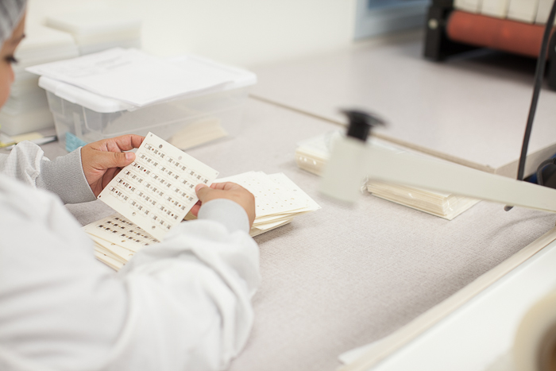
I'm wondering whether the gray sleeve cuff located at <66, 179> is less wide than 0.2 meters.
Yes
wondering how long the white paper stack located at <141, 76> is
Around 0.40 meters
